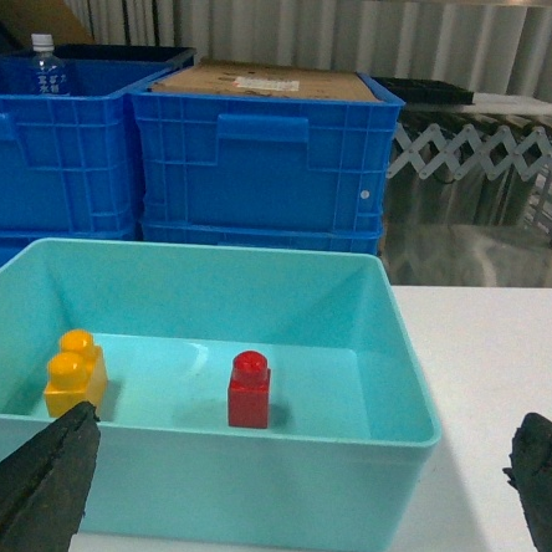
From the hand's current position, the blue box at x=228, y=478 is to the left.
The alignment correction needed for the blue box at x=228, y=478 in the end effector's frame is 2.9 cm left and 13.6 cm down.
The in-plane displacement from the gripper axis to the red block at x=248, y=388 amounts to 2.4 cm left and 16.2 cm down.
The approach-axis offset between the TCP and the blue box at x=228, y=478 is 10.4 cm.
